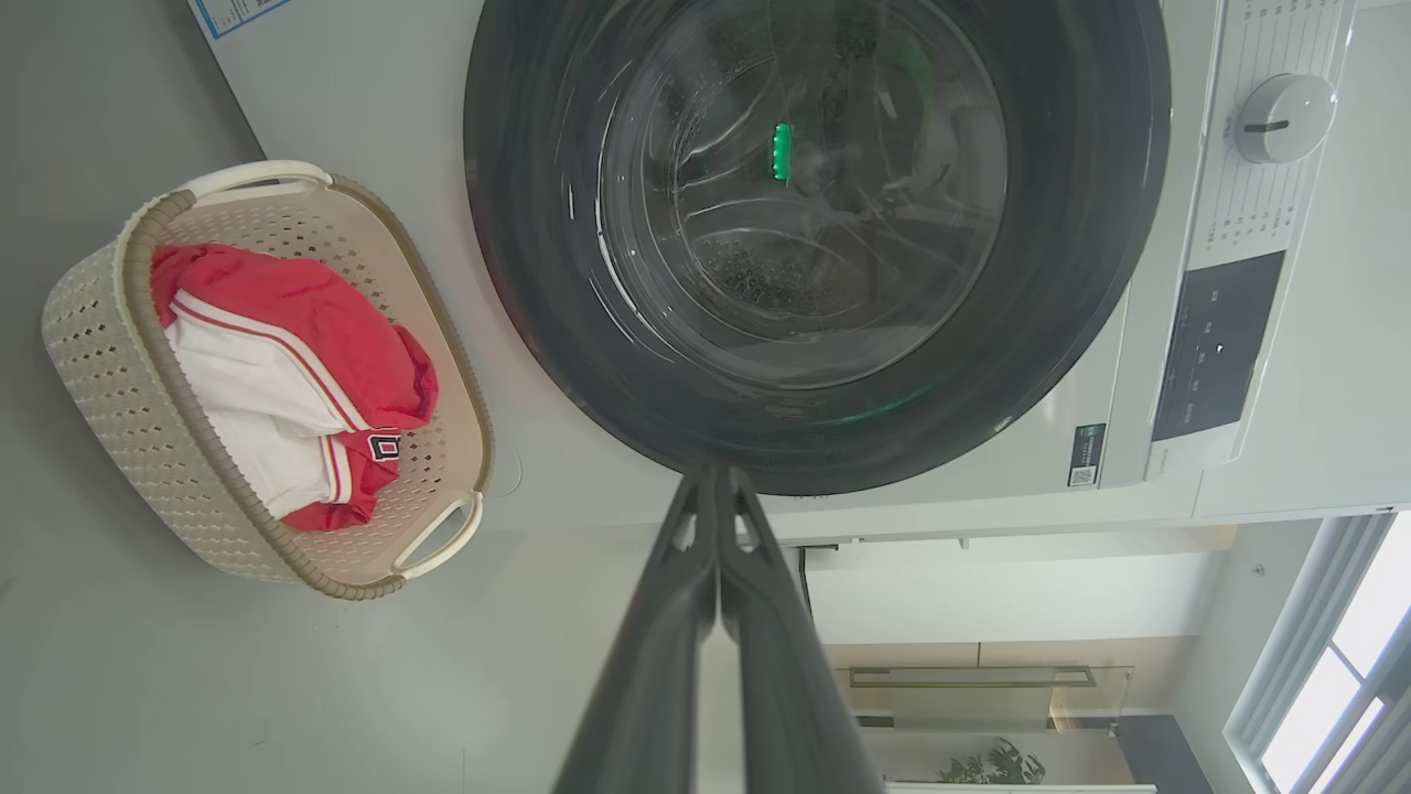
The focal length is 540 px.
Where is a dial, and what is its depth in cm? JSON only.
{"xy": [1283, 117], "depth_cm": 34.8}
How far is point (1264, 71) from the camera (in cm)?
34.0
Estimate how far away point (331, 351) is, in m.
0.382
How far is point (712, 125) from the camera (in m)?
0.435
